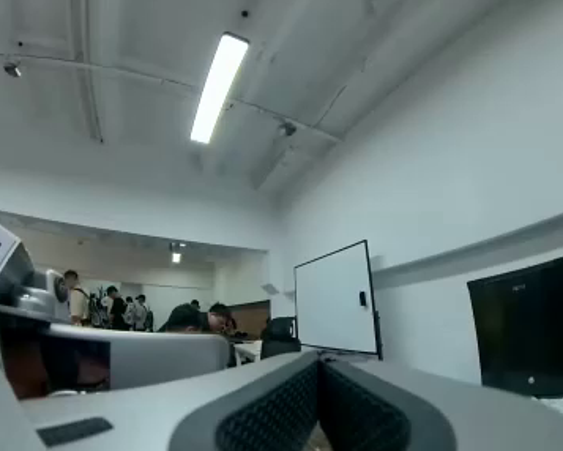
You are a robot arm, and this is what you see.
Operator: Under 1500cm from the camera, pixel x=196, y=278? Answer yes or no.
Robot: yes
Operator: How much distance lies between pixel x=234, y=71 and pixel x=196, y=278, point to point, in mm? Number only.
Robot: 5391
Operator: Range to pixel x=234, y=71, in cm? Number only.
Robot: 159.5
